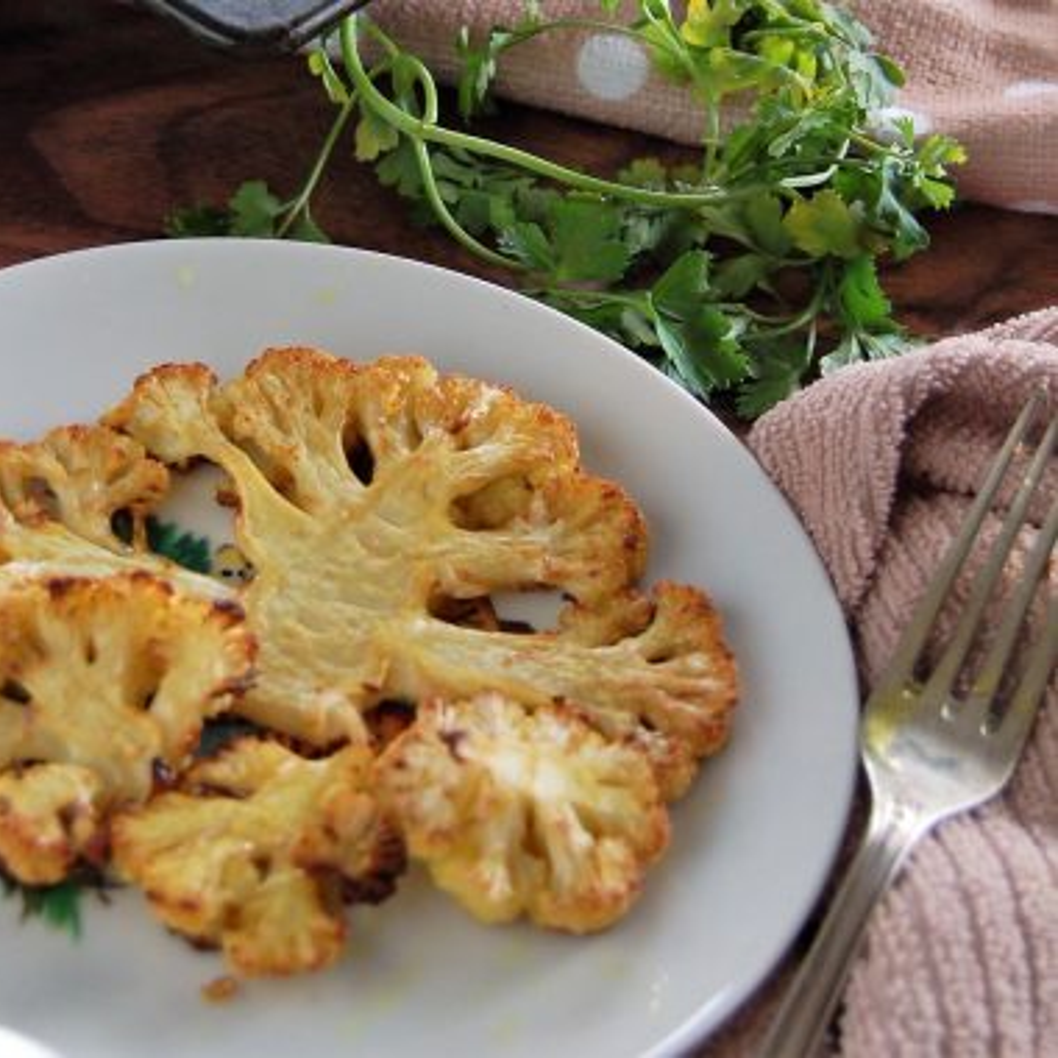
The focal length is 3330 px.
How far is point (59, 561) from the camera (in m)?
0.536
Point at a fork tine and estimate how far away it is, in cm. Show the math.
Location: (953, 561)
Edges: (881, 694), (1037, 393)
Apparent size = sqrt((1037 - 881)^2 + (694 - 393)^2) = 339 px
Actual size ≈ 5.5 cm
Distance from the camera = focal length * actual size / apparent size = 3330 * 5.5 / 339 = 54.0 cm
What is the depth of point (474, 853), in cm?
49.6
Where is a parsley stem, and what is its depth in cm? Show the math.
Location: (502, 148)
Edges: (352, 82), (753, 193)
Apparent size = sqrt((753 - 352)^2 + (193 - 82)^2) = 416 px
Actual size ≈ 7.7 cm
Distance from the camera = focal length * actual size / apparent size = 3330 * 7.7 / 416 = 61.6 cm
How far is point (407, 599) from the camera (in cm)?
53.5
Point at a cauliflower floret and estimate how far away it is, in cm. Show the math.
Location: (427, 544)
Edges: (132, 393), (728, 705)
Apparent size = sqrt((728 - 132)^2 + (705 - 393)^2) = 673 px
Actual size ≈ 11.0 cm
Distance from the camera = focal length * actual size / apparent size = 3330 * 11.0 / 673 = 54.4 cm
